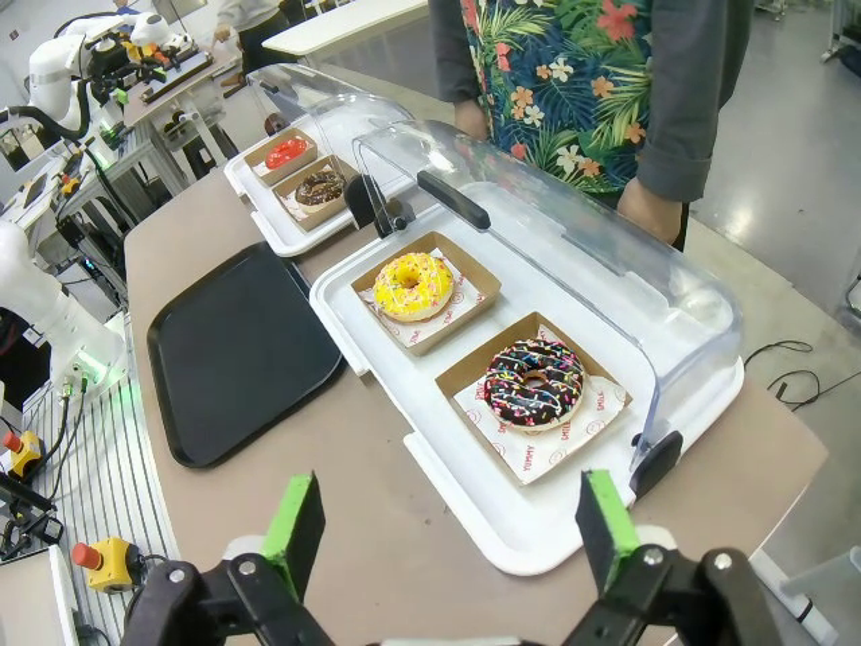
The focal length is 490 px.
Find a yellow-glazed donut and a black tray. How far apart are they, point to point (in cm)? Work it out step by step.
Yellow-glazed donut: at (413, 285), depth ≈ 57.4 cm
Black tray: at (244, 350), depth ≈ 62.1 cm
Difference across the image ≈ 24.4 cm
Depth difference = 62.1 - 57.4 = 4.7 cm
Straight-line distance = √(difference across the image² + depth difference²) = √(24.4² + 4.7²) = 24.8 cm
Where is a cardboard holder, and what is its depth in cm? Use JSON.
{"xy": [489, 285], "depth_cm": 53.7}
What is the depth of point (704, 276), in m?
0.310
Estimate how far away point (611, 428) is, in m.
0.417
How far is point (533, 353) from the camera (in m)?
0.448
